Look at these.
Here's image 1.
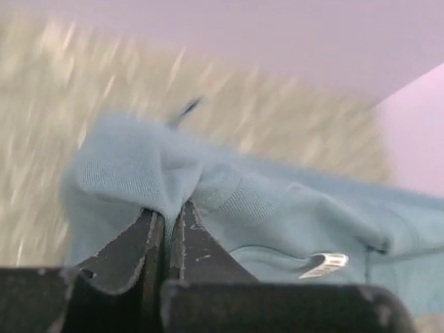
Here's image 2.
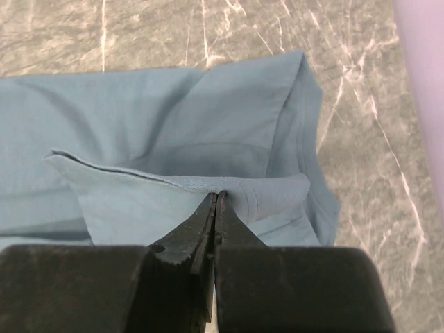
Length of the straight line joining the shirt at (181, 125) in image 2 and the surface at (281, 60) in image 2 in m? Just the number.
0.147
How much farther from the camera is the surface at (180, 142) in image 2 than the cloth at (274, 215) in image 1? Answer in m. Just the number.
0.133
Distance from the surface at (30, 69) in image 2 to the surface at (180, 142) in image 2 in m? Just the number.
0.182
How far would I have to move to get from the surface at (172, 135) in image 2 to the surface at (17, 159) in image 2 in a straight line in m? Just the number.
0.169
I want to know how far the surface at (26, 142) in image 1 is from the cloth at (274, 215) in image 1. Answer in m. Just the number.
0.397
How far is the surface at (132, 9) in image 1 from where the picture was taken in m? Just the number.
0.571
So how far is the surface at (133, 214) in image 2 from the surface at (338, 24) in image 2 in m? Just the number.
0.333
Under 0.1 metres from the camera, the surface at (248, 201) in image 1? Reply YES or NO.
NO
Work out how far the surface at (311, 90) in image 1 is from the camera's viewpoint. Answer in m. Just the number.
0.830
